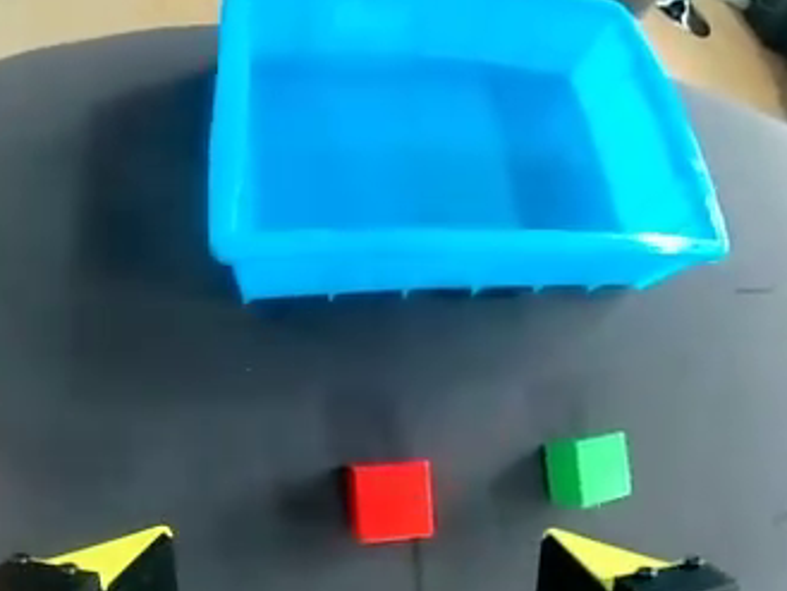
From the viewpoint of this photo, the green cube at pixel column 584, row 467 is 0.20 metres away.
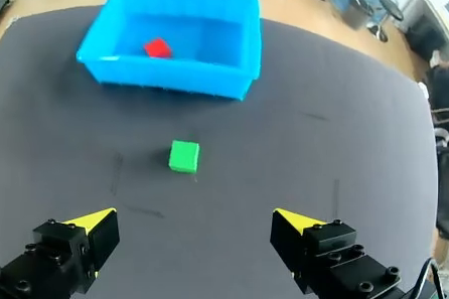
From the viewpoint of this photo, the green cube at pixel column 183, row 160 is 0.23 metres away.
